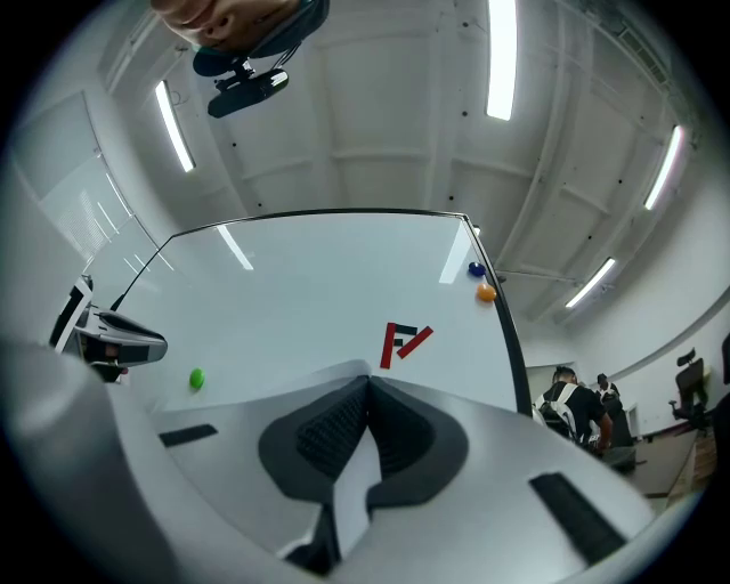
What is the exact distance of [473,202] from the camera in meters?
2.071

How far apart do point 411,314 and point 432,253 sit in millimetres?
134

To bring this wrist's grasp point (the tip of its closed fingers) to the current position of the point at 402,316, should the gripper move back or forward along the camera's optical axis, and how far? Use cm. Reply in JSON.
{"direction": "forward", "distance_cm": 11.3}

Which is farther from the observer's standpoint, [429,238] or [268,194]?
[268,194]

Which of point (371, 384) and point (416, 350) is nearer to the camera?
point (371, 384)

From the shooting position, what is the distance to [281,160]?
78.98 inches

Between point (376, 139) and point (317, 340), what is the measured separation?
99.13 inches

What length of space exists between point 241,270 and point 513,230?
3.177 meters

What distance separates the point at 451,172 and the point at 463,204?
1.699ft

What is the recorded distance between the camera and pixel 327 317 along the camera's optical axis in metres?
0.226

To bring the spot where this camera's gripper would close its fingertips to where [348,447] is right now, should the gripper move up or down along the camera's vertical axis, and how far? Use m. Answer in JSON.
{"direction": "down", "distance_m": 0.034}

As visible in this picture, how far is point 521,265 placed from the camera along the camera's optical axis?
2.445 meters

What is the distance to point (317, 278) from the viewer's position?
0.890 ft

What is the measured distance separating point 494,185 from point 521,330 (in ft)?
9.697

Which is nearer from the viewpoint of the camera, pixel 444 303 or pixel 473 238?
pixel 444 303

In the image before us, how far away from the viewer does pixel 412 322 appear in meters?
0.213

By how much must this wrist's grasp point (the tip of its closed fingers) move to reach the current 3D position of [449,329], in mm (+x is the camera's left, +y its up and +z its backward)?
(-112, 5, -96)

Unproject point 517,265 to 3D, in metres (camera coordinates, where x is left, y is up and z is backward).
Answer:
(-2.673, 0.463, -2.464)

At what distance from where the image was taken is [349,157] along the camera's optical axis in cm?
198.7

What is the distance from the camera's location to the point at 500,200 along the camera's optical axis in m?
1.910

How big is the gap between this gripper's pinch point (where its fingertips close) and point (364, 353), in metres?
0.088

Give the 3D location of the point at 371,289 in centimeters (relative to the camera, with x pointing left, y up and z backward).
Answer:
(-0.7, 0.3, -25.0)

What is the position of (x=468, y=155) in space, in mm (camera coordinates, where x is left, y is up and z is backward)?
(-1248, 1670, -1606)

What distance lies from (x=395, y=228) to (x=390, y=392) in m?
0.326

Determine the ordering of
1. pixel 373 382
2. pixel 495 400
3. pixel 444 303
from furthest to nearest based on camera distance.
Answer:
1. pixel 444 303
2. pixel 495 400
3. pixel 373 382

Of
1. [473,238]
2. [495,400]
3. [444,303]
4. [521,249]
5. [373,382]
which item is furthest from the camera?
[521,249]

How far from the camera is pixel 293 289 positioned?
0.854ft
